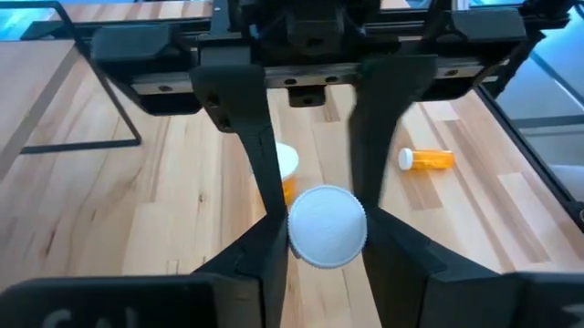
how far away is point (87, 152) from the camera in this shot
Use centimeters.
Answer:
~38.2 centimeters
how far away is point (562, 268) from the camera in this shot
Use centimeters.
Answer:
~30.3 centimeters
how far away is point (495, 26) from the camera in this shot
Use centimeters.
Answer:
~12.3 centimeters
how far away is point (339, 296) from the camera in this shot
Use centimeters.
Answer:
~28.3 centimeters
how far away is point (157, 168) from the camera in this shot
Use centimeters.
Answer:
~36.9 centimeters
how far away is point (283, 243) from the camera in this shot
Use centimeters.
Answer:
~8.4 centimeters
